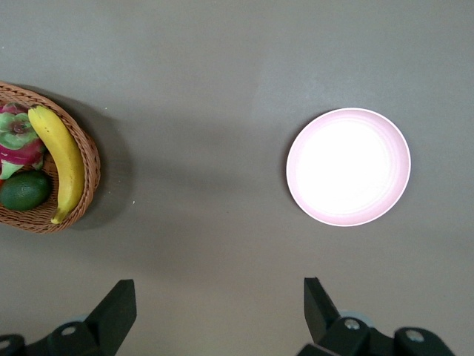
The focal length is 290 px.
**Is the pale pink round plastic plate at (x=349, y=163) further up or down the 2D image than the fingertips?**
Up

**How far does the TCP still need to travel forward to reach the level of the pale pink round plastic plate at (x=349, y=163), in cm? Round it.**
32 cm

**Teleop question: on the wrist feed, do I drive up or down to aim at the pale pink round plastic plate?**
Up

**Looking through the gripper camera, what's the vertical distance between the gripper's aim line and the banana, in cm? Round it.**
8 cm up

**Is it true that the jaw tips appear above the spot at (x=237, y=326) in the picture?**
Yes

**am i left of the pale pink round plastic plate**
Yes

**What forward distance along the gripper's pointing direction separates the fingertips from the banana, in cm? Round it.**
31 cm

